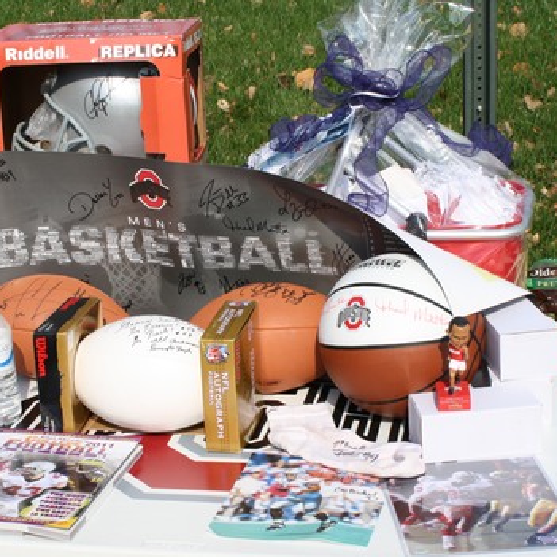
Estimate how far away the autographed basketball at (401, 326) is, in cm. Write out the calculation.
Endpoints: (317, 335), (485, 335)
Physical size ≈ 29.0 cm
Apparent size = 485 - 317 = 168 px
Focal length ≈ 1160 px
Distance = focal length · physical size / apparent size = 1160 · 29.0 / 168 = 200.2 cm
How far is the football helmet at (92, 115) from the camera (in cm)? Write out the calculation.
Endpoints: (11, 137), (145, 145)
Physical size ≈ 30.0 cm
Apparent size = √((145 - 11)² + (145 - 137)²) = 134 px
Distance = focal length · physical size / apparent size = 1160 · 30.0 / 134 = 259.7 cm
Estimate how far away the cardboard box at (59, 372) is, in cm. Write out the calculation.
Endpoints: (72, 297), (53, 432)
Physical size ≈ 24.0 cm
Apparent size = √((72 - 53)² + (432 - 297)²) = 136 px
Distance = focal length · physical size / apparent size = 1160 · 24.0 / 136 = 204.7 cm
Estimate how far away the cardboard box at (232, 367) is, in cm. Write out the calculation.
Endpoints: (229, 300), (230, 454)
Physical size ≈ 25.5 cm
Apparent size = √((230 - 229)² + (454 - 300)²) = 154 px
Distance = focal length · physical size / apparent size = 1160 · 25.5 / 154 = 192.1 cm
